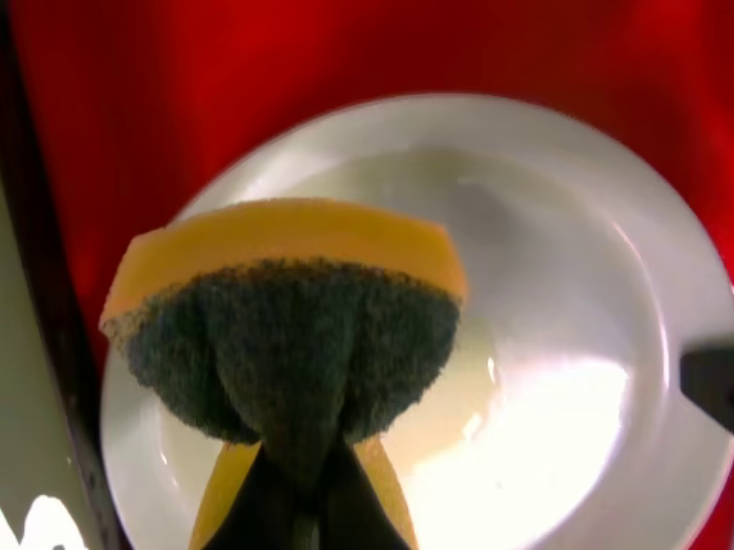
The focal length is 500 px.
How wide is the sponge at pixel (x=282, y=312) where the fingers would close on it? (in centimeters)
5.2 centimeters
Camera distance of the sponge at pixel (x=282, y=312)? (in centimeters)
7.4 centimeters
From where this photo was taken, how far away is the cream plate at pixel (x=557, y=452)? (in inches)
6.8 inches
